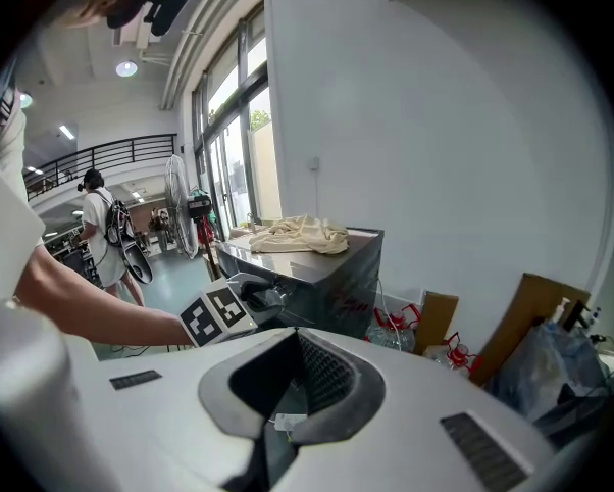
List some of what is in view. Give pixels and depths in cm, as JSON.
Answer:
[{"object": "machine", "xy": [343, 263], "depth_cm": 36.6}]

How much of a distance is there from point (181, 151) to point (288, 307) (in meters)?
4.996

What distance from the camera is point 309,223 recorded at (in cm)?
59.3

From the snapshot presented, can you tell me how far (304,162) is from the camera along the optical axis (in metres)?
1.066

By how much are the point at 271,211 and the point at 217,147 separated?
1804mm

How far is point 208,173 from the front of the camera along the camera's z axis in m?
2.737

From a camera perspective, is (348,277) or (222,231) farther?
(222,231)

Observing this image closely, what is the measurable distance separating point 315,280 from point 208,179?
11.742ft

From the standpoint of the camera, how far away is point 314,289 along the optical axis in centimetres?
29.2

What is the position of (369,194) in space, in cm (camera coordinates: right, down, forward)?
(37.1, -30.6, 85.9)

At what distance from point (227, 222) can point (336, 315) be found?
9.884 feet

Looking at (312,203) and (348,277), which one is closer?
(348,277)

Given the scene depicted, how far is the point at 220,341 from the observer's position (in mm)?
149

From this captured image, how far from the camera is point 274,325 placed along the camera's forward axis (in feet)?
1.334

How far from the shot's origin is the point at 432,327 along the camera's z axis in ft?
2.239

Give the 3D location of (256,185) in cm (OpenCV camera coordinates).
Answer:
(-70.0, -85.5, 201.7)

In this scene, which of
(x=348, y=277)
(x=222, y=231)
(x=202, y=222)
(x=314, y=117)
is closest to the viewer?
(x=348, y=277)

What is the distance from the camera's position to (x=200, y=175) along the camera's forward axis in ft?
10.637
